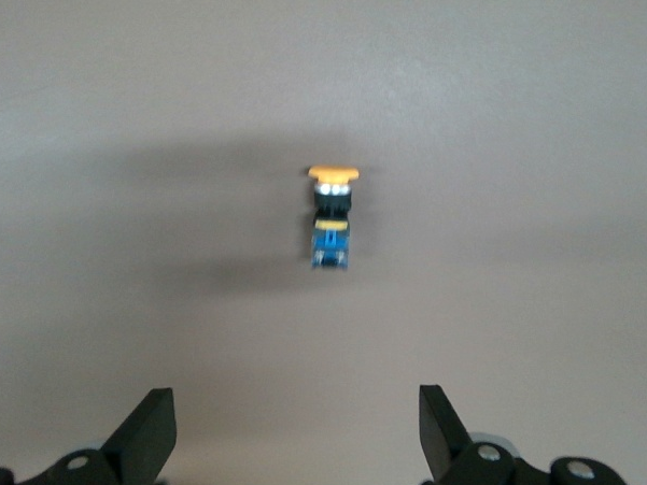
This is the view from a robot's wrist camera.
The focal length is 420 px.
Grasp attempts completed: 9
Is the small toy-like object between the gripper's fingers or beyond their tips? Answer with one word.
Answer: Beyond
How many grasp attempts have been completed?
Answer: 9 grasp attempts have been completed.
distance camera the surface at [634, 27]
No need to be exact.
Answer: 12 inches.
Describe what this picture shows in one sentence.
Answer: A small toy-like object in yellow, white, black and blue sits alone on a plain greyish surface, with two black gripper fingers at the bottom of the view.
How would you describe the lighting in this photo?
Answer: The lighting is soft and rather dim, with blurry shadows on the surface.
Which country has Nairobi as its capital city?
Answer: Kenya
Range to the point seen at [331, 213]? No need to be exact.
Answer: 13 inches.
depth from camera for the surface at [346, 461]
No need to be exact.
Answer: 16 inches.
